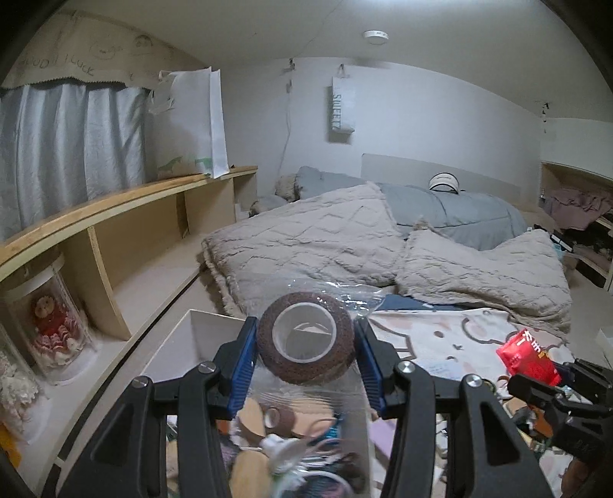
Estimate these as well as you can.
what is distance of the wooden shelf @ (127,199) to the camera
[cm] 35.5
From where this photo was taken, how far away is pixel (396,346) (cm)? 45.4
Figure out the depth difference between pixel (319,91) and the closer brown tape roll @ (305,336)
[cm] 87.7
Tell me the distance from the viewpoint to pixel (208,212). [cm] 94.6
